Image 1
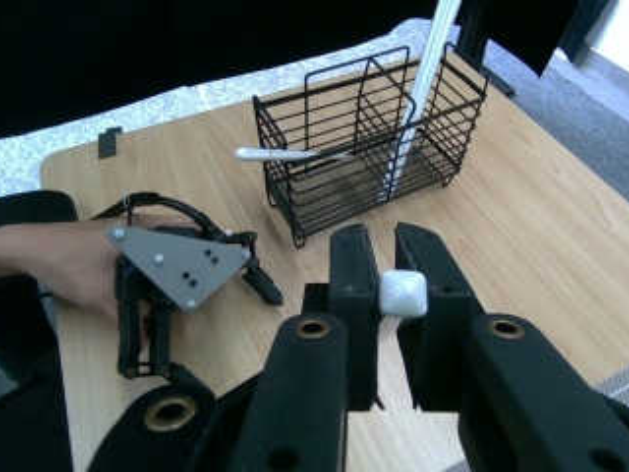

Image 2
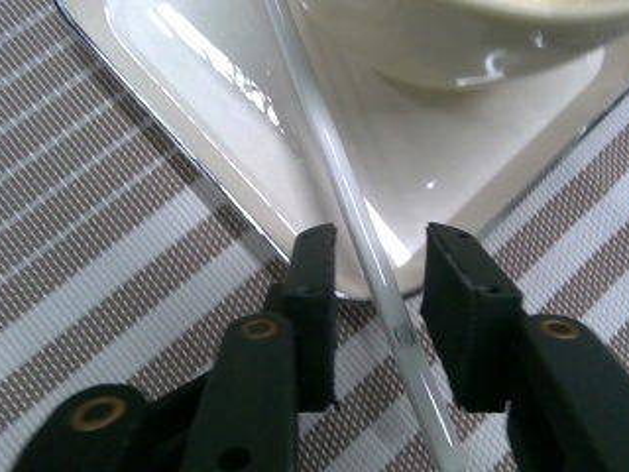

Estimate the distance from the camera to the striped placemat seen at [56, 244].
13.1 cm
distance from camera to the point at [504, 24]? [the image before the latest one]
135.9 cm
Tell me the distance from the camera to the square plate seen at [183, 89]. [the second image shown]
13.7 cm
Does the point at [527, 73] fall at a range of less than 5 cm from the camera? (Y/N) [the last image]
N
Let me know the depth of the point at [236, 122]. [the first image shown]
56.7 cm
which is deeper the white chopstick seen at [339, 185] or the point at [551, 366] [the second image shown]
the white chopstick seen at [339, 185]
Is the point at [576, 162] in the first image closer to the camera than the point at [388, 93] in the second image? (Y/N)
N
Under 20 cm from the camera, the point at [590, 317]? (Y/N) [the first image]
N
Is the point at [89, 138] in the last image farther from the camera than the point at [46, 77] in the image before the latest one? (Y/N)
N
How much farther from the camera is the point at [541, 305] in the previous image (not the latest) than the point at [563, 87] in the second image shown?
25.2 cm
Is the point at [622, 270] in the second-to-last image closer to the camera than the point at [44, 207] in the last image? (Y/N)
N
